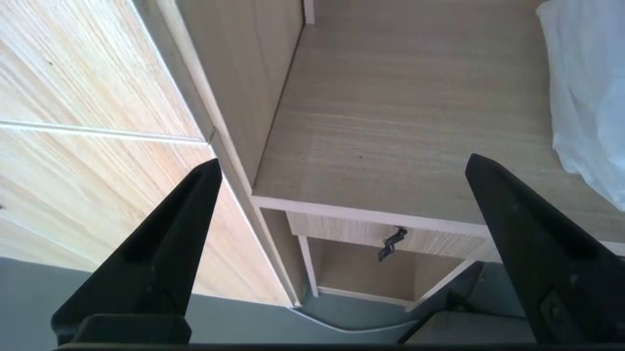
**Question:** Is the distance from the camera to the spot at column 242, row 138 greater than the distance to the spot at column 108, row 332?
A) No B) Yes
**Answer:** B

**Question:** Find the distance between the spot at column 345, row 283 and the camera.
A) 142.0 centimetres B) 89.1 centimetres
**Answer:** B

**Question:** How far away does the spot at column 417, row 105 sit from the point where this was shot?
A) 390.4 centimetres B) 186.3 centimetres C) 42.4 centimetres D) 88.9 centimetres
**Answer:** C

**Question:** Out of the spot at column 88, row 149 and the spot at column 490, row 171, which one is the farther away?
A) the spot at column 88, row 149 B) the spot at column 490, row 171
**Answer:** A

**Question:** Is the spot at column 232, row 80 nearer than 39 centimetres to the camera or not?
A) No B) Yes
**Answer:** B

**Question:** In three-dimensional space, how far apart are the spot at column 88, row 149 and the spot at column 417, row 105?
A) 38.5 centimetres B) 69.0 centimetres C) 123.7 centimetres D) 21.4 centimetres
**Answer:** A

